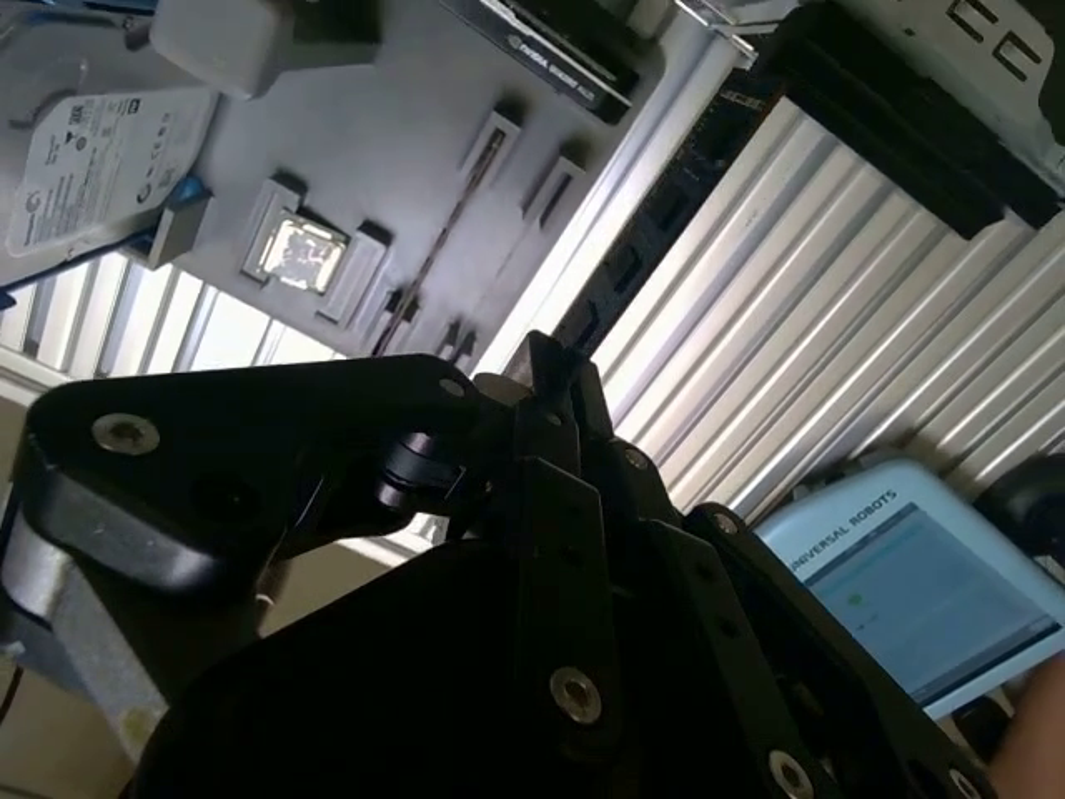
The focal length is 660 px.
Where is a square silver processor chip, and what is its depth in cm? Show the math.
Pixel: (305, 250)
Endpoints: (269, 240), (334, 269)
Size in pixels = √((334 - 269)² + (269 - 240)²) = 71 px
True size ≈ 3.4 cm
Distance from the camera = focal length · true size / size in pixels = 660 · 3.4 / 71 = 31.6 cm
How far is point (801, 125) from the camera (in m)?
0.312
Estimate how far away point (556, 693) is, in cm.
6.2
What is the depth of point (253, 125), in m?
0.308
